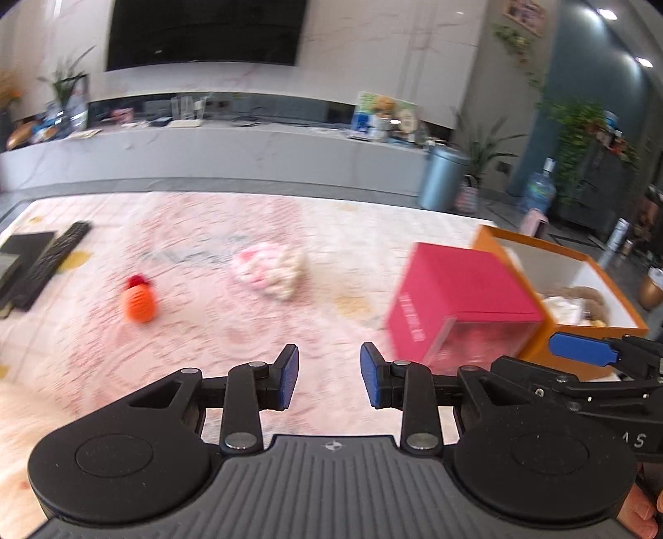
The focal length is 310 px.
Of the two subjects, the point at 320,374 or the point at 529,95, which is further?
the point at 529,95

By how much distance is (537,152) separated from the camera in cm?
210.1

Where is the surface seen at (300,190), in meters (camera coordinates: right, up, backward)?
(-0.185, 0.496, -1.709)

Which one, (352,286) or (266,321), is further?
(352,286)

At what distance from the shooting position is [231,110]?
1639 mm

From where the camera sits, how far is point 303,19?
4.172 feet

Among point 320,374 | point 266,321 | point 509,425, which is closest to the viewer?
point 509,425

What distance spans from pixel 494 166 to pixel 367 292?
2349 mm

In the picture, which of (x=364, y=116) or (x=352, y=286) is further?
(x=364, y=116)

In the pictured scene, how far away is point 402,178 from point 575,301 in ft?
5.380

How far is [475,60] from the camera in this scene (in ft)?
5.312

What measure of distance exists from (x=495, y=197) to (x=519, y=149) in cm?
48.9

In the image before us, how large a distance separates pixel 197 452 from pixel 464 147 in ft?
7.992

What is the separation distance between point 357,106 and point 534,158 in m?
1.640

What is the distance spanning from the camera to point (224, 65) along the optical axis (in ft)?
4.719

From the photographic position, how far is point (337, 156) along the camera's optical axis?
170.9 centimetres

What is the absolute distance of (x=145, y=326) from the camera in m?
0.307

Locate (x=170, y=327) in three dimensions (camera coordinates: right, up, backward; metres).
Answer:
(-0.184, -0.057, -0.315)

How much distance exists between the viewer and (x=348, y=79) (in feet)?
5.360

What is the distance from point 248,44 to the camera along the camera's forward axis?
4.321ft

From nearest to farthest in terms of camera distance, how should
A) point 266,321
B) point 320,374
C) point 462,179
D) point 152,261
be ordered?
point 320,374
point 266,321
point 152,261
point 462,179

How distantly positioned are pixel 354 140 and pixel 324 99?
359mm

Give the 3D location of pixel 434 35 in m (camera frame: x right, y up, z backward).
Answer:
(0.663, 1.569, -1.477)
